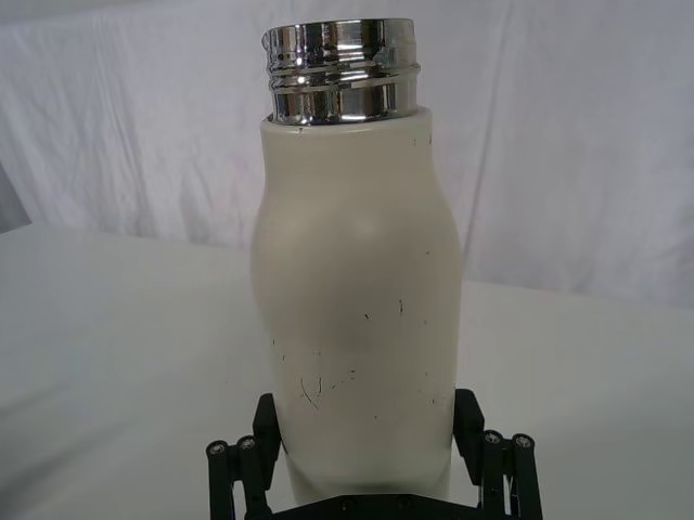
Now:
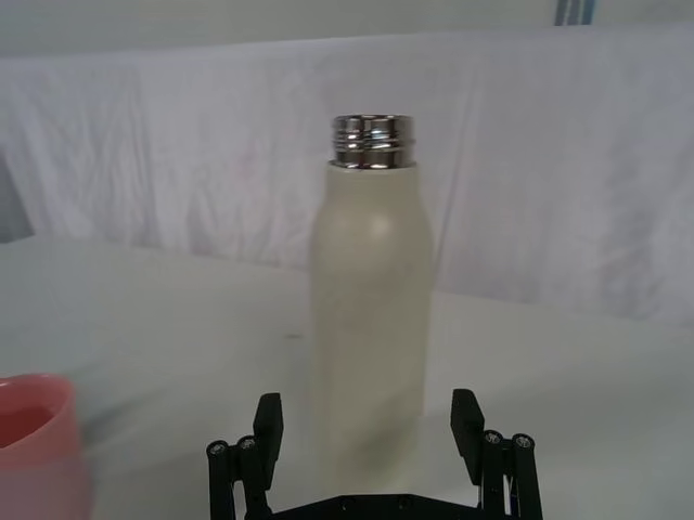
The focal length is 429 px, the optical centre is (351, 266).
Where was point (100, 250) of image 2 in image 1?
[88, 240]
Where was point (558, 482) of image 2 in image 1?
out of view
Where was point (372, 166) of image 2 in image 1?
[342, 118]
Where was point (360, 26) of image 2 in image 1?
out of view
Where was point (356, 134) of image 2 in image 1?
[305, 56]
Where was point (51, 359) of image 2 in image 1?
[2, 379]
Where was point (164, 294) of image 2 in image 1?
[147, 292]
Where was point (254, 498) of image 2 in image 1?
on the gripper
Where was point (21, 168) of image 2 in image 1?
[7, 152]
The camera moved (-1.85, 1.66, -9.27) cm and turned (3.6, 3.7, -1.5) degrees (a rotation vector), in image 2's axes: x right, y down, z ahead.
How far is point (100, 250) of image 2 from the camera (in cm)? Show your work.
Match in image 1: (88, 240)
Lens distortion: small
Without the rotation = (88, 240) rotated by (-3.6, -3.7, 1.5) degrees = (49, 259)
Parallax in x = 49 - 100 = -51 px
Pixels from centre = 49 - 351 = -302 px
Depth = (focal length * move right - pixels from centre * move ahead) / parallax = (429 * (-1.85) - (-302) * (-9.27)) / (-51) = (-793.65 - 2799.54) / (-51) = -3593.19 / (-51) = 70.5 cm
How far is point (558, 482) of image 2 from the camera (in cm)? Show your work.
Match in image 1: out of view, so can't triangulate
Estimated depth ~ 28.1 cm
